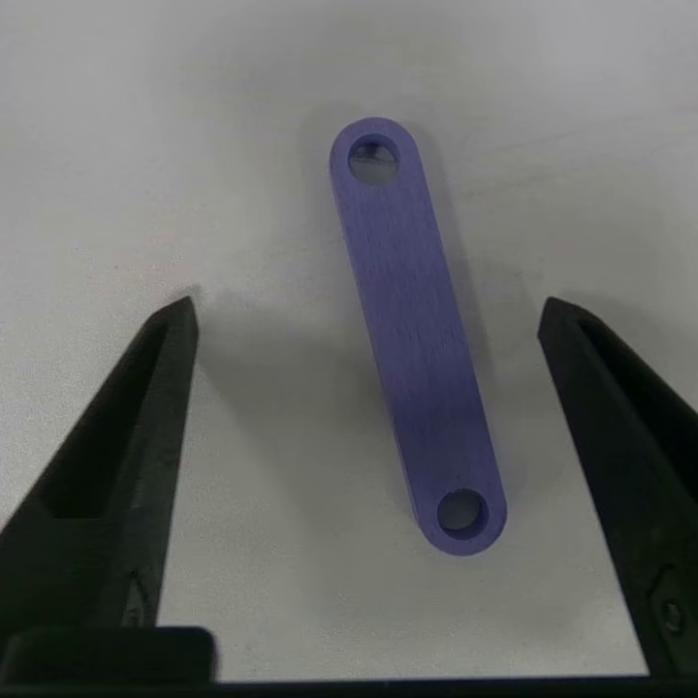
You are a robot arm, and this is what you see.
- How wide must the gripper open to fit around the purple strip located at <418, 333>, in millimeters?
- ~19 mm
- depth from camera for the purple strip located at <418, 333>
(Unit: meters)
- ~0.124 m
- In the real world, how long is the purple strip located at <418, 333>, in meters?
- ~0.088 m
